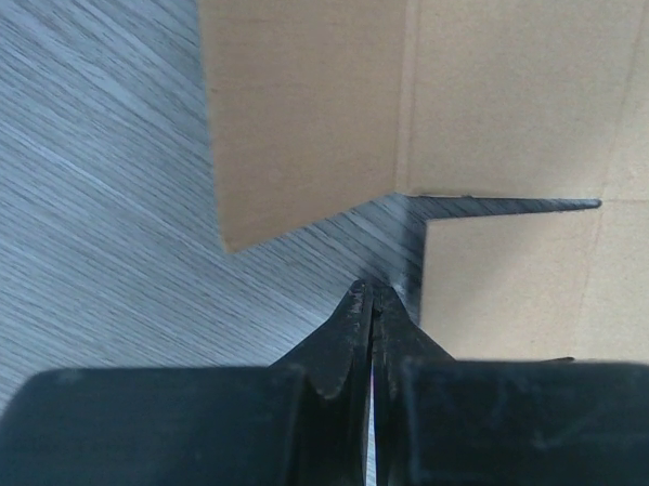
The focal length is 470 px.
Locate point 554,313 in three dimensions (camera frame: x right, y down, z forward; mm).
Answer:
(79, 24, 152)

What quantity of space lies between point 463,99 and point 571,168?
0.040 meters

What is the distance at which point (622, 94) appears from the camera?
0.123 m

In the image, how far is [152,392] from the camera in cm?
3.4

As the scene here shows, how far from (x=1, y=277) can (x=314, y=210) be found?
97 mm

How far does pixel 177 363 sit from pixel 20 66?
0.317ft

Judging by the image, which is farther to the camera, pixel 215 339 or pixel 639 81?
pixel 215 339

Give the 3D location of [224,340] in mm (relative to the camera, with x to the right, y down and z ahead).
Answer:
(-32, 32, 159)

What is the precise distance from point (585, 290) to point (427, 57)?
0.304 ft

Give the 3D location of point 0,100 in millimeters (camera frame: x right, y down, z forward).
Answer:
(-83, -37, 130)

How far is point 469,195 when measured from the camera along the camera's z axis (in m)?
0.137

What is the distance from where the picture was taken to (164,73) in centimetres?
12.6

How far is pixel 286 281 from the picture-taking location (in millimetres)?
150

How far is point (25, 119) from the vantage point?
0.132 metres

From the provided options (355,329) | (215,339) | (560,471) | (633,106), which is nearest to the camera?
(560,471)

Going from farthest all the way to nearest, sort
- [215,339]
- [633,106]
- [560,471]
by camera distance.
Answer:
1. [215,339]
2. [633,106]
3. [560,471]

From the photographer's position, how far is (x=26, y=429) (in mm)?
34

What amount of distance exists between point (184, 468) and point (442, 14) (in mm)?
120

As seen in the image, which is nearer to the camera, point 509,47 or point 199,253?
point 509,47

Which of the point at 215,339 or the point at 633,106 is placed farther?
the point at 215,339

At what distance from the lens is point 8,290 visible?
0.502ft

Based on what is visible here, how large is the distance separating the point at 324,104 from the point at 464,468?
0.364ft

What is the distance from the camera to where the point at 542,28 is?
4.62 inches
